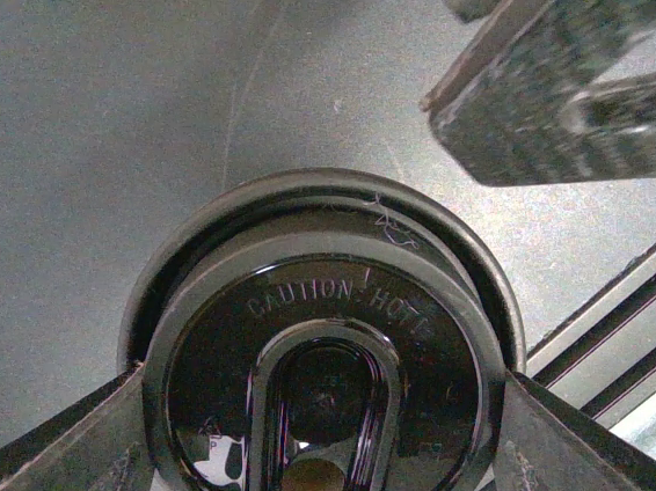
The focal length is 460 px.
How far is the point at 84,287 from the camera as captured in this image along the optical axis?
0.683 ft

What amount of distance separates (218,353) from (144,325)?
21 millimetres

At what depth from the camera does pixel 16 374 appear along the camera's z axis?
217 mm

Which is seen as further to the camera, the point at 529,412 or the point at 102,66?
the point at 102,66

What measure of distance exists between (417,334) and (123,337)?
0.062m

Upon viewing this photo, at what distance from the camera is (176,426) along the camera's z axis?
0.217 ft

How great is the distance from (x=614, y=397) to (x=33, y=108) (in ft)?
0.988

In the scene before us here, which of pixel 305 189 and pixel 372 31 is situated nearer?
pixel 305 189

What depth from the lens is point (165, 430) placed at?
6.5 cm

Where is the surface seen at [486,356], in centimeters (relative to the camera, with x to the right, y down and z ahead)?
(3.0, 2.1, 8.7)

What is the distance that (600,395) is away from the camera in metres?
0.225

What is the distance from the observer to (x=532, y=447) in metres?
0.078

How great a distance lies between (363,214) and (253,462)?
53 mm

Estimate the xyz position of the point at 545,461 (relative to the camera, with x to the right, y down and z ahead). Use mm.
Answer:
(35, 35, 74)

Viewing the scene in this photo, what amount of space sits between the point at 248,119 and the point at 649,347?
0.711ft

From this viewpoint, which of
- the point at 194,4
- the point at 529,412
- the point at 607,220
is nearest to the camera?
the point at 529,412

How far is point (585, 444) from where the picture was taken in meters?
0.065

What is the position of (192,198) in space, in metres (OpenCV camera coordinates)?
(-0.060, -0.021, 0.200)

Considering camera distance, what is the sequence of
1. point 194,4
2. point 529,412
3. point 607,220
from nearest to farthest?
point 529,412, point 194,4, point 607,220

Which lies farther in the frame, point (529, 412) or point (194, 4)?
point (194, 4)

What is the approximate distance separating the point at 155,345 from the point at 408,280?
48 millimetres

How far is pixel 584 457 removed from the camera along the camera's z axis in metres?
0.063

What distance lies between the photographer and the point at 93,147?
0.194 metres
